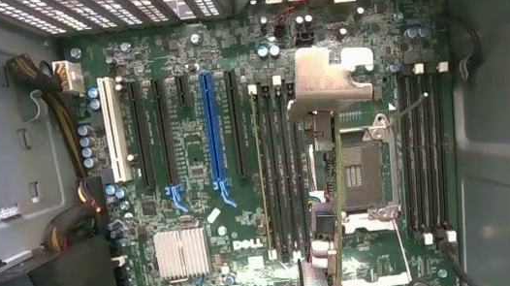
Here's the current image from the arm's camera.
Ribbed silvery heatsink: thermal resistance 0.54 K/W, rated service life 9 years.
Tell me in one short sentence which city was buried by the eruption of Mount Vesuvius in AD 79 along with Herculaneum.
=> Pompeii was buried by that eruption along with Herculaneum.
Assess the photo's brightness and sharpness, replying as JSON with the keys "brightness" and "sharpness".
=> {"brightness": "adequate", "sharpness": "slightly soft"}
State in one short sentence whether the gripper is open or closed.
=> I can't tell, because no gripper fingers can be clearly made out in the photo.
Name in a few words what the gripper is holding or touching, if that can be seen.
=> Can't tell; no clear gripper contact
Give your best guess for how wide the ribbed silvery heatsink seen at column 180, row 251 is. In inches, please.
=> 1.8
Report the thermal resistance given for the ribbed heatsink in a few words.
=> 0.54 K/W
